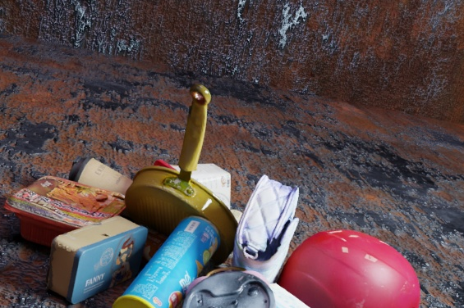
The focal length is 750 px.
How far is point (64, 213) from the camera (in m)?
1.18
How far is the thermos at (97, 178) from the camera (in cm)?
137.0
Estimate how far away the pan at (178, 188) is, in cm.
111.7
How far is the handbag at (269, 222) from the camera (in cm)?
109.2
